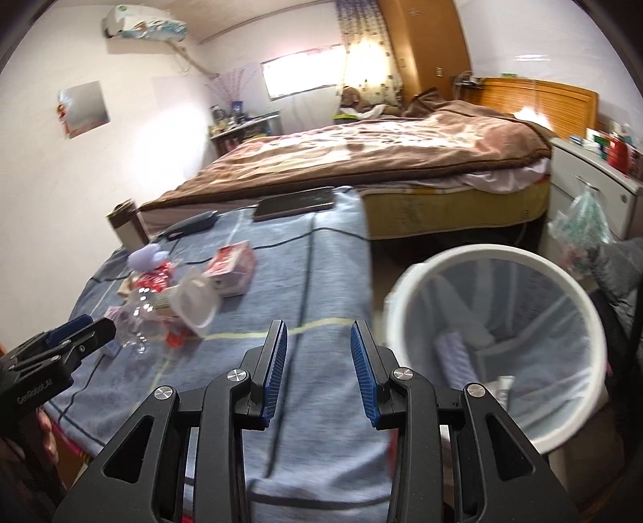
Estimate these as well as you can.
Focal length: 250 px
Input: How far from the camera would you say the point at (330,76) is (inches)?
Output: 83.7 in.
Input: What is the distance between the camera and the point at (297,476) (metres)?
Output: 0.121 m.
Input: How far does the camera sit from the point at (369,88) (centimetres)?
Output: 213.3 cm.
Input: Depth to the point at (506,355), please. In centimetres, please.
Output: 25.4 cm.
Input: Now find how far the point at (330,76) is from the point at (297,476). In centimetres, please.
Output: 300.9 cm.
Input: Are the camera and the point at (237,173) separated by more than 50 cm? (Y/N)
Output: Y.
